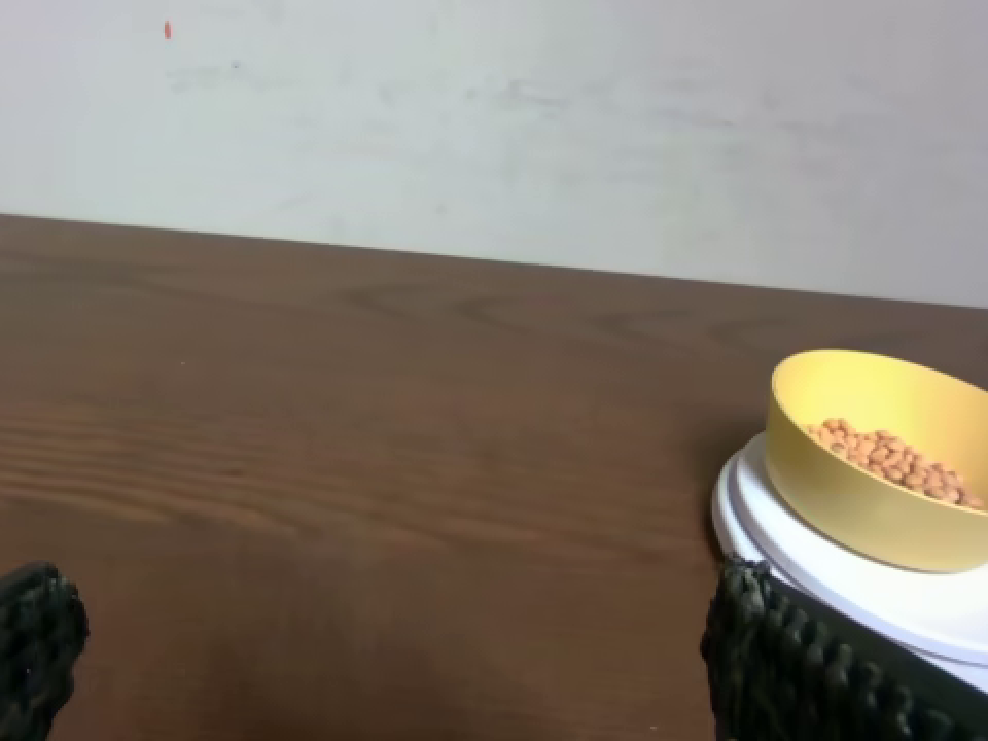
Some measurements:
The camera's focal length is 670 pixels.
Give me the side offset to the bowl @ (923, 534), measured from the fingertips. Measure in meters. right by 0.207
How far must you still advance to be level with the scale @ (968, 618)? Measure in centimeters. 12.1
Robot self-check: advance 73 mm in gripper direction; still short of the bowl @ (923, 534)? Yep.
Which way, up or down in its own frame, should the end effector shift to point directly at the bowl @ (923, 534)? down
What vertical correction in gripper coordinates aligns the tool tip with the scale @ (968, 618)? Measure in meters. down by 0.129
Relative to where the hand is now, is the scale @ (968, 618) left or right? right
